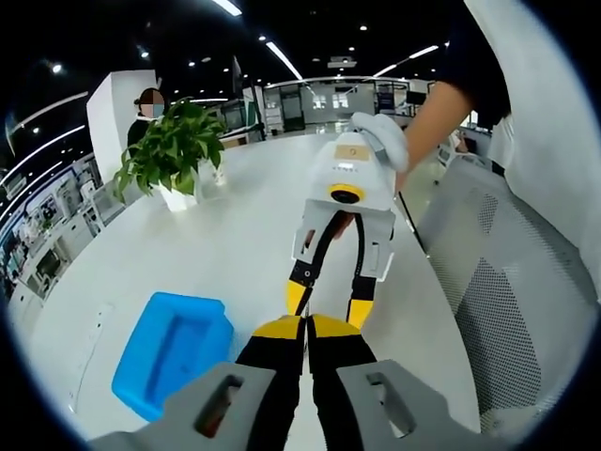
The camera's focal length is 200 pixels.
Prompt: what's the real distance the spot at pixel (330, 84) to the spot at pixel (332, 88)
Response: About 170 mm apart.

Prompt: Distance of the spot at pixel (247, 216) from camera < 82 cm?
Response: Yes

